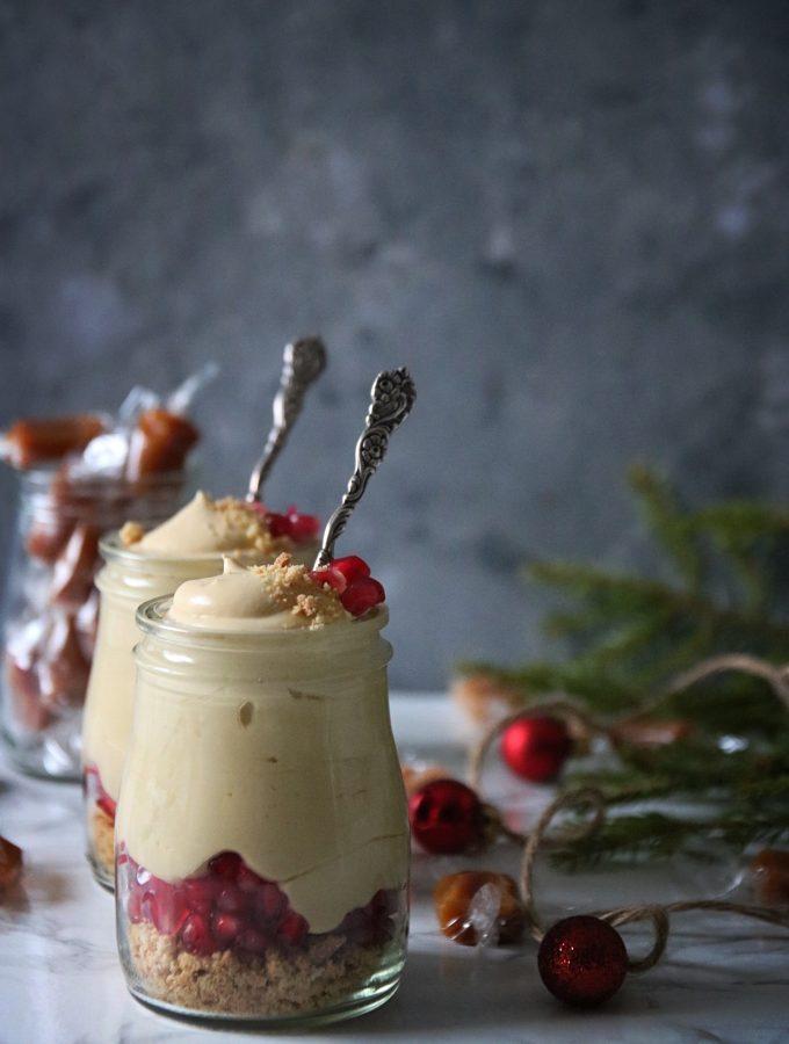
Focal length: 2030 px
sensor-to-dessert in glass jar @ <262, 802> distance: 470 millimeters.
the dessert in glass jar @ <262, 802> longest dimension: 107 millimeters.
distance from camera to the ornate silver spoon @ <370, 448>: 506 millimeters.
